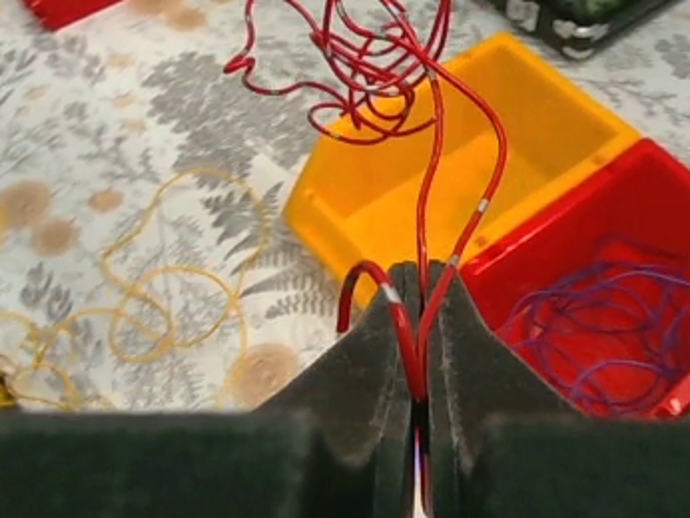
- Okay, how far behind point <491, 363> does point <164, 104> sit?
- approximately 19.2 inches
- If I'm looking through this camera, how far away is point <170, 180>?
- approximately 21.3 inches
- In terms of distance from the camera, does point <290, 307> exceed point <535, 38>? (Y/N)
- N
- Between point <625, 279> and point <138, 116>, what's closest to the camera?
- point <625, 279>
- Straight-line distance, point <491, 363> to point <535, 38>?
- approximately 21.5 inches
